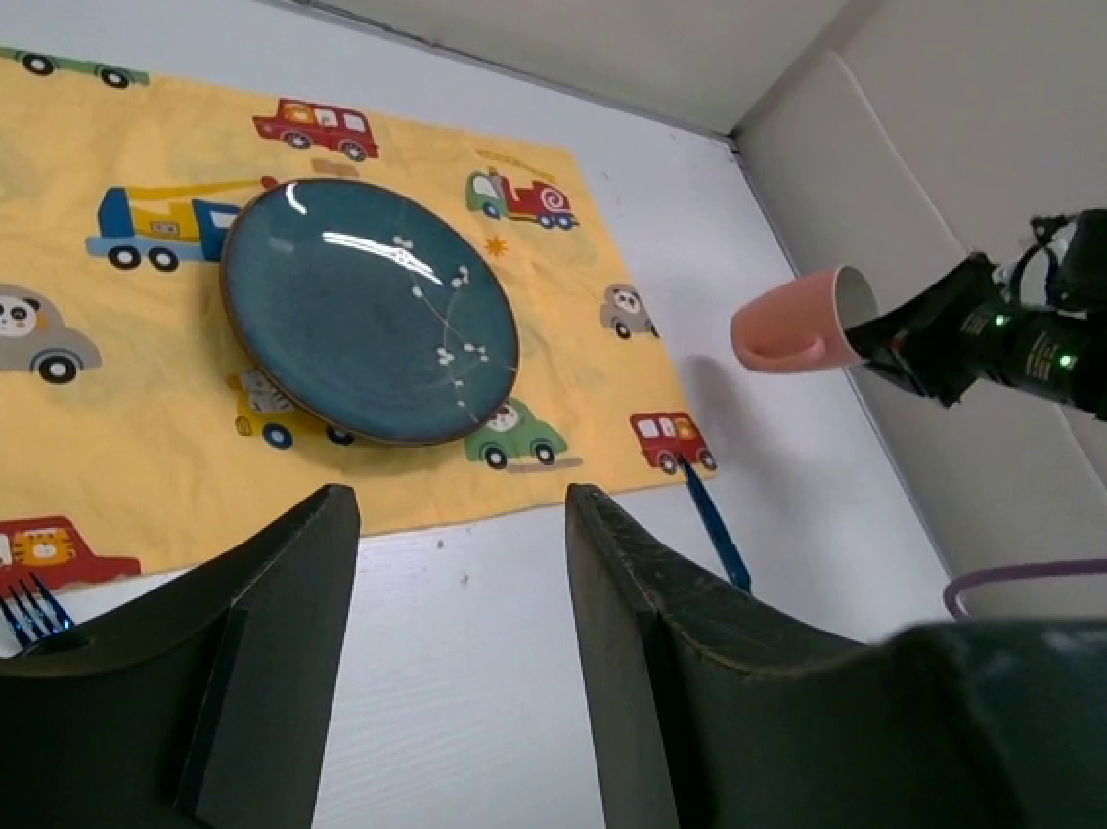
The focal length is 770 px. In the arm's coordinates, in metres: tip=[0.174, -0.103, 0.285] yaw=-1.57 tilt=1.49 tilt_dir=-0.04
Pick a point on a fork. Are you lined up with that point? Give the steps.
Fork: pixel (36, 616)
Where the gripper would land if lowered straight down: (185, 741)
Gap right in the image ≈ -0.077 m
Gap up in the image ≈ 0.045 m
Image right, in the arm's axes = (cos(yaw), sin(yaw)) = (cos(-1.57), sin(-1.57)) = (0.001, -1.000)
Image up, in the arm's axes = (-sin(yaw), cos(yaw)) = (1.000, 0.001)
Move = gap right × image right + gap up × image up = -0.077 × (0.001, -1.000) + 0.045 × (1.000, 0.001) = (0.045, 0.077) m
Goal = tip + move = (0.174, -0.103) + (0.045, 0.077) = (0.219, -0.026) m
Length of the move = √(0.045² + 0.077²) = 0.089 m
Lined up (within 0.02 m)? 0.089 ≥ 0.02, so no
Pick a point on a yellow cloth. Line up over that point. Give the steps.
Yellow cloth: pixel (132, 446)
Where the gripper would land if lowered straight down: (185, 741)
Gap right in the image ≈ -0.058 m
Gap up in the image ≈ 0.142 m
Image right, in the arm's axes = (cos(yaw), sin(yaw)) = (cos(-1.57), sin(-1.57)) = (0.001, -1.000)
Image up, in the arm's axes = (-sin(yaw), cos(yaw)) = (1.000, 0.001)
Move = gap right × image right + gap up × image up = -0.058 × (0.001, -1.000) + 0.142 × (1.000, 0.001) = (0.142, 0.058) m
Goal = tip + move = (0.174, -0.103) + (0.142, 0.058) = (0.316, -0.045) m
Length of the move = √(0.142² + 0.058²) = 0.153 m
Lined up to begin with (within 0.02 m)? 0.153 ≥ 0.02, so no
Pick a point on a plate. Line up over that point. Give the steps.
Plate: pixel (360, 304)
Where the gripper would land if lowered straight down: (185, 741)
Gap right in the image ≈ 0.056 m
Gap up in the image ≈ 0.286 m
Image right, in the arm's axes = (cos(yaw), sin(yaw)) = (cos(-1.57), sin(-1.57)) = (0.001, -1.000)
Image up, in the arm's axes = (-sin(yaw), cos(yaw)) = (1.000, 0.001)
Move = gap right × image right + gap up × image up = 0.056 × (0.001, -1.000) + 0.286 × (1.000, 0.001) = (0.286, -0.056) m
Goal = tip + move = (0.174, -0.103) + (0.286, -0.056) = (0.460, -0.159) m
Length of the move = √(0.286² + (-0.056)²) = 0.291 m
Lined up to begin with (within 0.02 m)? 0.291 ≥ 0.02, so no
